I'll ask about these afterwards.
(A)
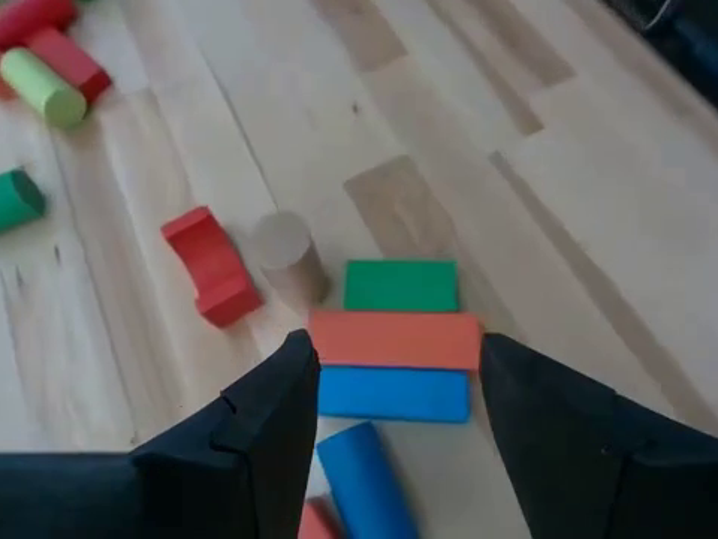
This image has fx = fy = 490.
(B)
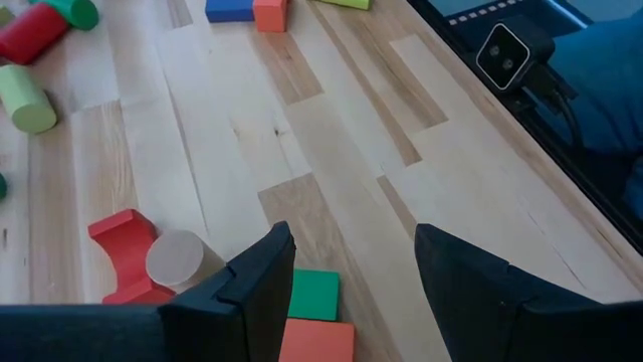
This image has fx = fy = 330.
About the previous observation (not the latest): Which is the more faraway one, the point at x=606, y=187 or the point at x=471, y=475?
point at x=606, y=187
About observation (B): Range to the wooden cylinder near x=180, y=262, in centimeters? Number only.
16.7
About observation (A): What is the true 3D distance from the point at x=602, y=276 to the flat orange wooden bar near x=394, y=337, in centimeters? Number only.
12.4
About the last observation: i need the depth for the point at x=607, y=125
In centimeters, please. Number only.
59.6
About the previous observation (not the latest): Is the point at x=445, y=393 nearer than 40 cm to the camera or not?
yes
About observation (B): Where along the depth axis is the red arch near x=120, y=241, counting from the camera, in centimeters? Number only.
21.5
